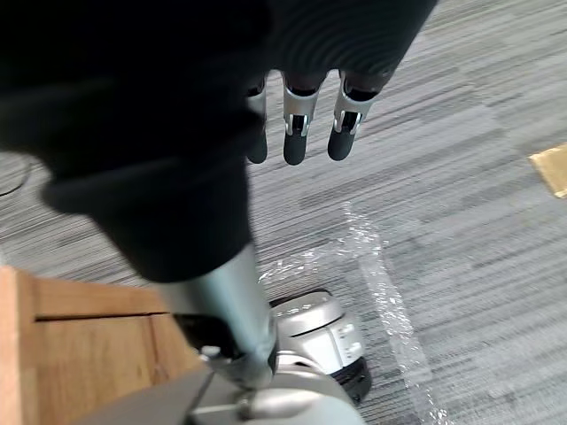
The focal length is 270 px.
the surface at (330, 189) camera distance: 0.670 m.
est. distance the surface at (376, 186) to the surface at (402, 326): 0.325 m.
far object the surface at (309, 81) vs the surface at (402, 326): The surface at (402, 326).
